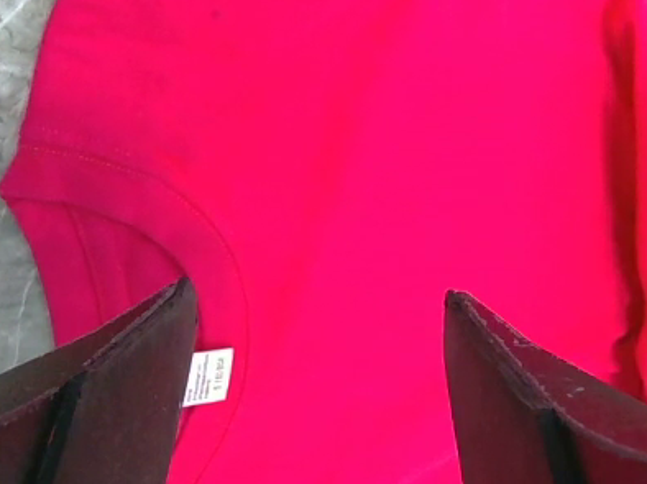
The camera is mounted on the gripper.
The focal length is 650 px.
Q: Counting pixel columns from the left edge, does the tag at pixel (209, 369) come before the middle column?
A: Yes.
Q: If the gripper was sweeping leftward in the camera view to line up with the tag at pixel (209, 369) and stopped now, which describes its error, overshot or stopped short?
A: Stopped short.
